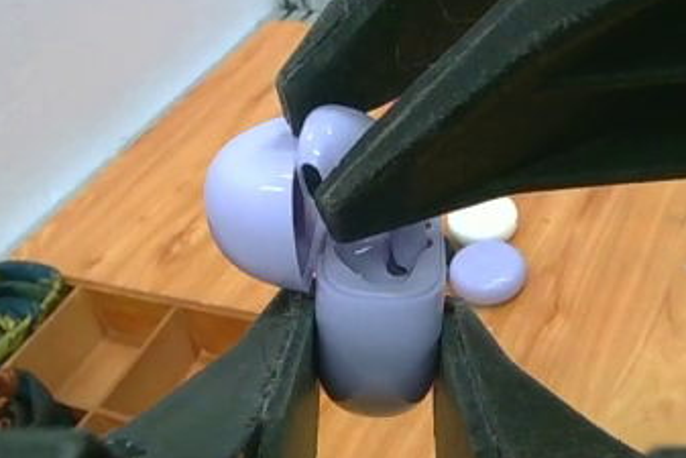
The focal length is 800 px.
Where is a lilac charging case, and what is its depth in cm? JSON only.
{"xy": [379, 285], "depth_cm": 11.7}
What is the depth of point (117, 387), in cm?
45.6
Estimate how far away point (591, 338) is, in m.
0.467
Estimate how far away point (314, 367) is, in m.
0.120
